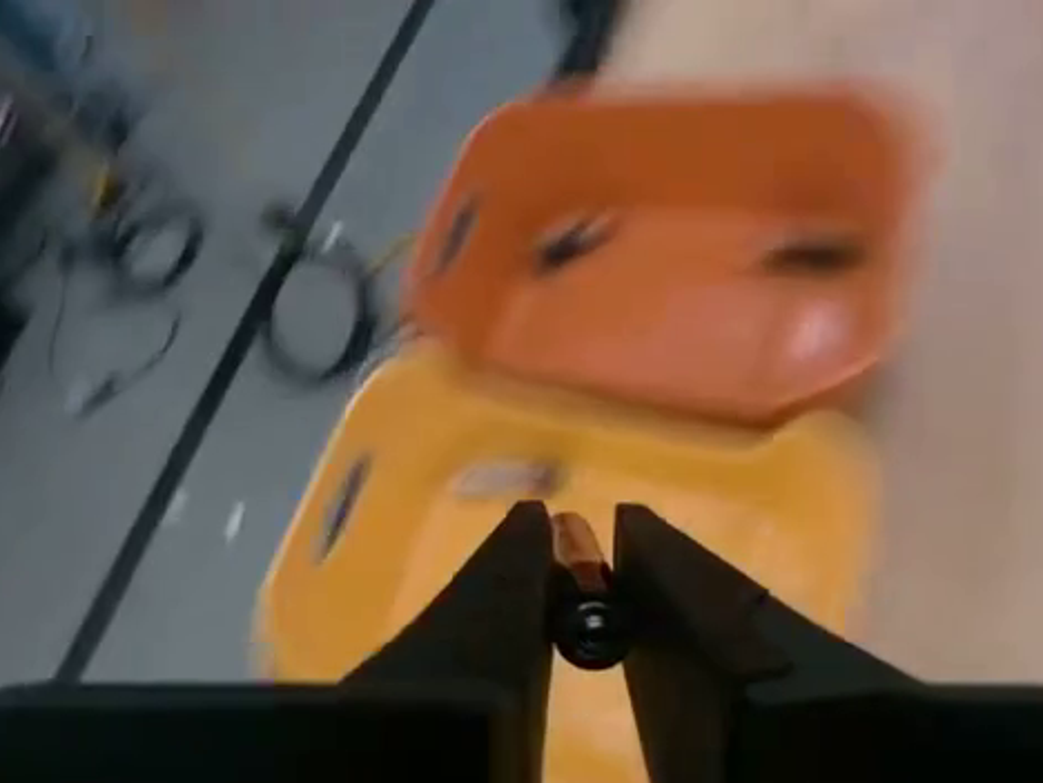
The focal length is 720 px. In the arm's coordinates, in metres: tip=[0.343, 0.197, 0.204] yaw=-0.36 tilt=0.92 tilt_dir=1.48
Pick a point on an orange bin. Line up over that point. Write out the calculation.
Orange bin: at (654, 266)
Where the gripper would land: (735, 710)
Error right in the image ~ -0.009 m
Error up in the image ~ 0.215 m
Image right, in the arm's axes = (cos(yaw), sin(yaw)) = (cos(-0.36), sin(-0.36)) = (0.936, -0.352)
Image up, in the arm's axes = (-sin(yaw), cos(yaw)) = (0.352, 0.936)
Move = error right * image right + error up * image up = -0.009 * (0.936, -0.352) + 0.215 * (0.352, 0.936) = (0.067, 0.204) m
New position = tip + move = (0.343, 0.197) + (0.067, 0.204) = (0.410, 0.401) m
Distance to move = sqrt(0.067**2 + 0.204**2) = 0.215 m
Lined up before the move (within 0.02 m)? 0.215 >= 0.02, so no
